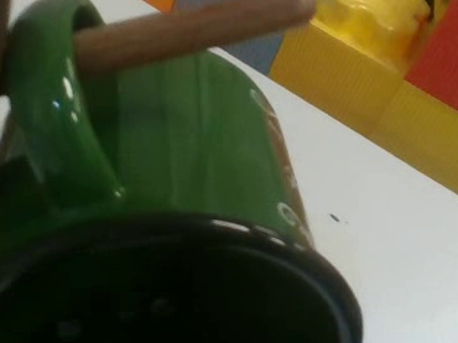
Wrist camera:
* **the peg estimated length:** 4.6 cm
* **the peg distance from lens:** 13.9 cm
